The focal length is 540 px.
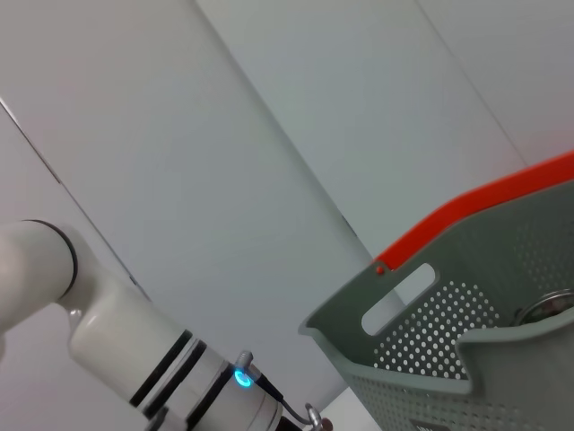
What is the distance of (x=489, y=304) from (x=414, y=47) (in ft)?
1.00

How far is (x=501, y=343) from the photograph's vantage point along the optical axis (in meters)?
0.26

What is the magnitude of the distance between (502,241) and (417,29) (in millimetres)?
253

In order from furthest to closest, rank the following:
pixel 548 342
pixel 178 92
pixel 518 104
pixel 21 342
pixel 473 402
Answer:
pixel 178 92, pixel 21 342, pixel 518 104, pixel 473 402, pixel 548 342

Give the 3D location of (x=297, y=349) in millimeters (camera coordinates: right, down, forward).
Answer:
(8, 205, 853)

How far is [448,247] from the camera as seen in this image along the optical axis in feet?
2.00

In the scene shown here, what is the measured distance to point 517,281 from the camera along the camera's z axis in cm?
59.0

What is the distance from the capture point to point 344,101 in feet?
2.55

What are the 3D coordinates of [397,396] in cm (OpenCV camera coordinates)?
(7.8, 13.2, 40.6)

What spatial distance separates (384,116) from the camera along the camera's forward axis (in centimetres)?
72.6

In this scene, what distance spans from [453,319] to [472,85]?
25.4cm

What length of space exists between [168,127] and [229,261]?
231 mm

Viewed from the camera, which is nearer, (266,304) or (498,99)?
(498,99)

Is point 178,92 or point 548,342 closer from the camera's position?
point 548,342

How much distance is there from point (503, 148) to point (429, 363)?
0.804 feet

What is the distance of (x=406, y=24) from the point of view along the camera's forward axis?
621 millimetres

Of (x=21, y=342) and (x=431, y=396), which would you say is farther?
(x=21, y=342)

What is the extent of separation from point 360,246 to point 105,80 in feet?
1.58

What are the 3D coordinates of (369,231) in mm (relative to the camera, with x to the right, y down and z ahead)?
(125, 20, 870)

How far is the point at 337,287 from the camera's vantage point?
0.89 metres

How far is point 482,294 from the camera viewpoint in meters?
0.61

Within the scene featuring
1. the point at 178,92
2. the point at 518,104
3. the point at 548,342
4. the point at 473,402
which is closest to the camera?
the point at 548,342

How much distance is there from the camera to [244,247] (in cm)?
85.5
